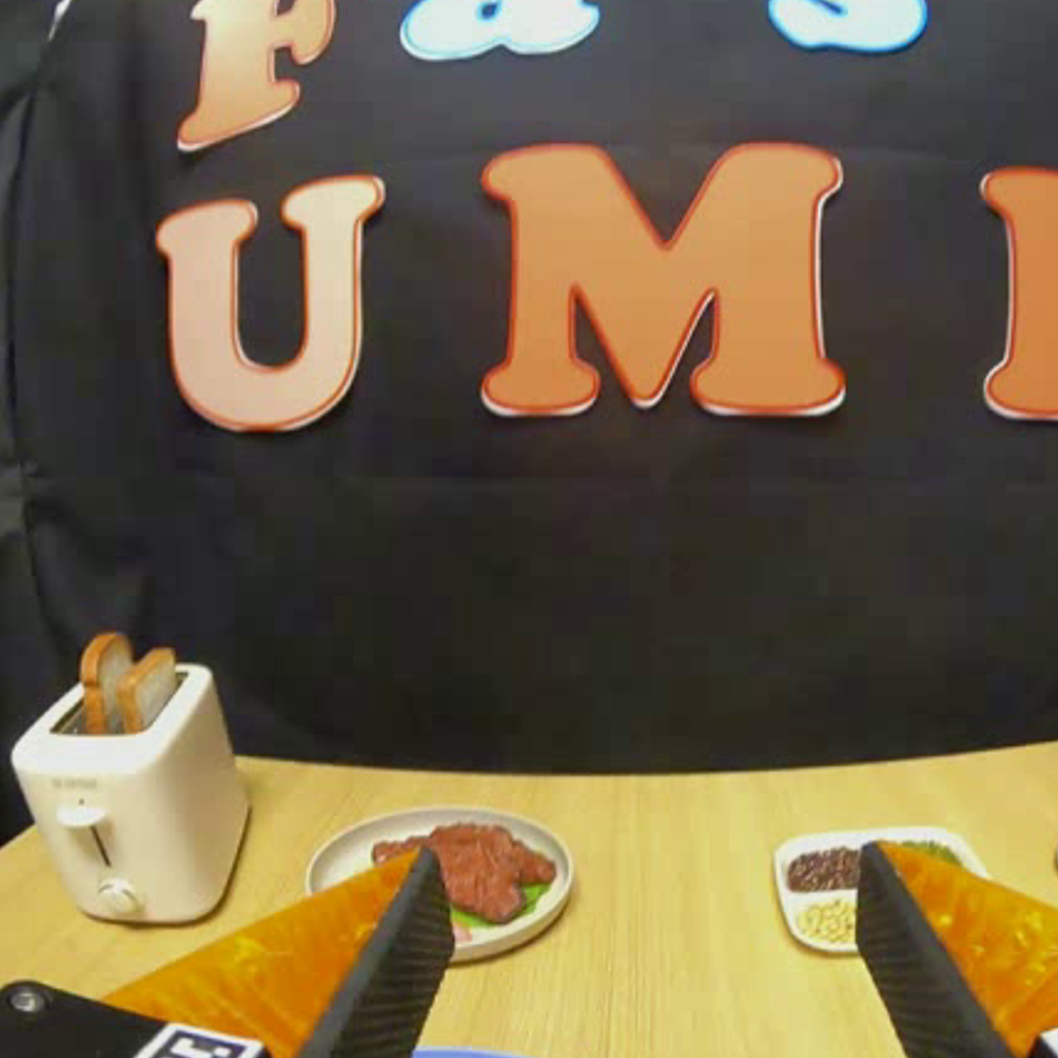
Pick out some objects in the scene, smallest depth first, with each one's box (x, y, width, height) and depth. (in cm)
white toaster: [10, 665, 240, 260]; 43.2 cm
bread slice: [111, 648, 67, 86]; 49.8 cm
round plate of food: [307, 806, 266, 158]; 52.8 cm
orange letter: [482, 143, 363, 272]; 75.8 cm
orange letter: [156, 176, 227, 257]; 80.2 cm

